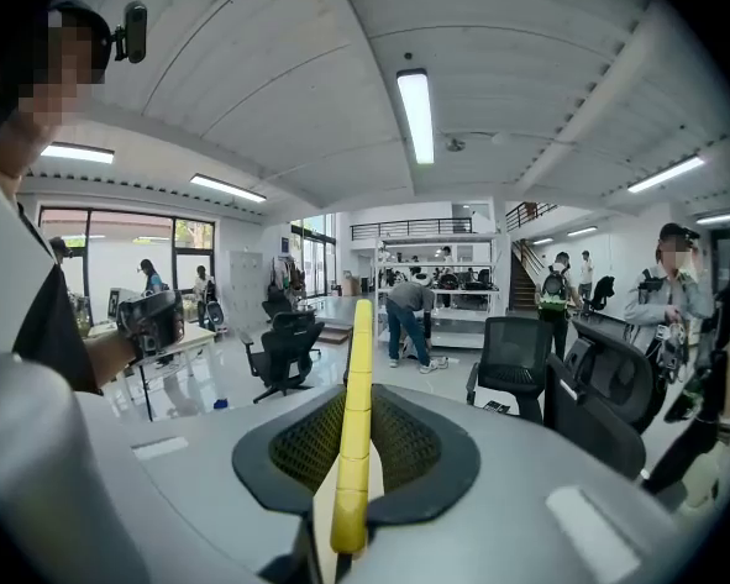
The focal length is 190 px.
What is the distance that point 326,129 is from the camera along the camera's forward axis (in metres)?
1.591

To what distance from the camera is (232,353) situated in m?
2.639

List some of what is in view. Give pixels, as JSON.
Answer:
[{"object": "yellow handle", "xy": [357, 414]}]

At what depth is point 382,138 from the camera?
180.2 centimetres

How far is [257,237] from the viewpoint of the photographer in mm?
4312

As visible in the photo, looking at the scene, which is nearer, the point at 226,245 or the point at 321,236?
the point at 226,245

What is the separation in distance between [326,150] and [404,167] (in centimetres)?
101.7

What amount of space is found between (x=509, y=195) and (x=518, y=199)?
178 mm

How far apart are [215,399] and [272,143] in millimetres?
3019

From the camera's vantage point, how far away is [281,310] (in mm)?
2667

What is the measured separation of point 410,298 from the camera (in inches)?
84.67

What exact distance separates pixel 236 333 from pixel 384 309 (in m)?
3.180

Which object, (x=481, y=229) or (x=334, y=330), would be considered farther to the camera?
(x=481, y=229)

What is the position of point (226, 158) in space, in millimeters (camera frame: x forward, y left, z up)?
(1636, 1660, 1631)

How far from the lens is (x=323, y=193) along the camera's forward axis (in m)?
3.320

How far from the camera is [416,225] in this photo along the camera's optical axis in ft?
26.105

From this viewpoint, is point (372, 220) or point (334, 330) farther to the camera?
point (372, 220)

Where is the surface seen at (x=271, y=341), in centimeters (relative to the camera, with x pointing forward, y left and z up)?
(119.3, 66.0, -34.8)
